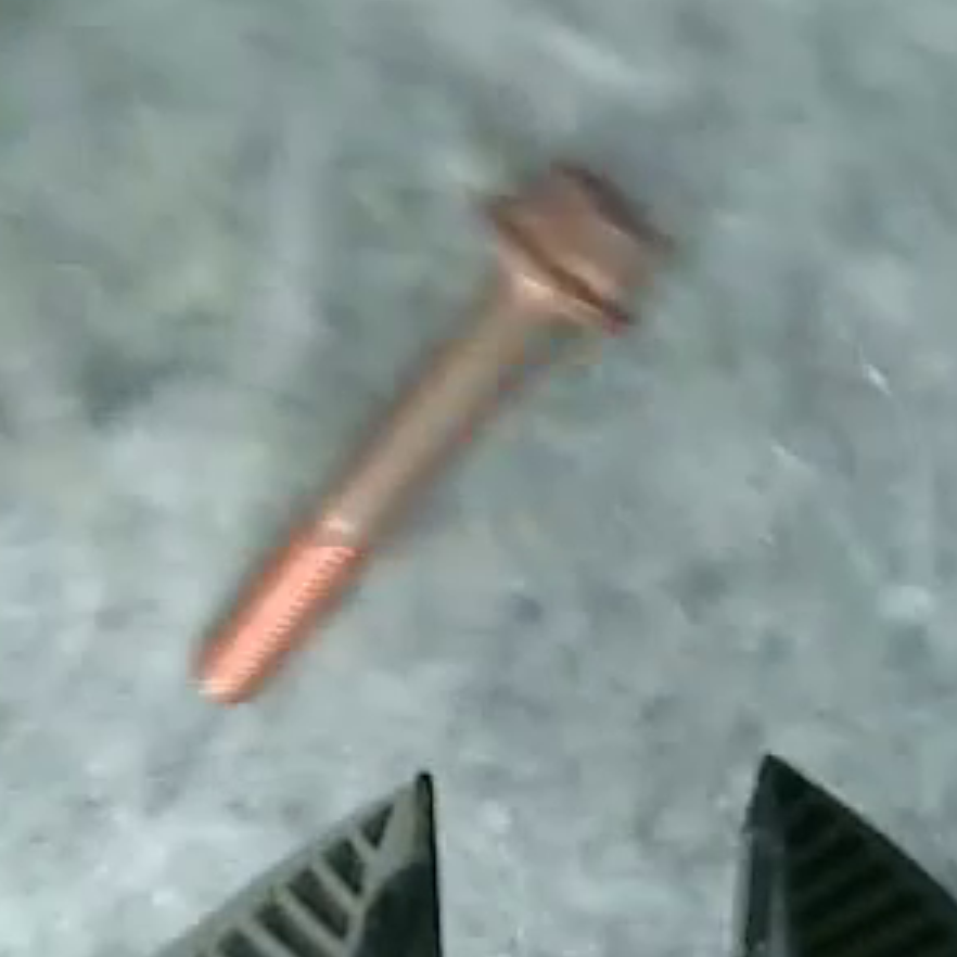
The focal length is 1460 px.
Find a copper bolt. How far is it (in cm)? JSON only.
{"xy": [424, 424], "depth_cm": 16.7}
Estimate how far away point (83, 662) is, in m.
0.182
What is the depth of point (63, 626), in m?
0.181
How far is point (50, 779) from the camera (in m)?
0.188
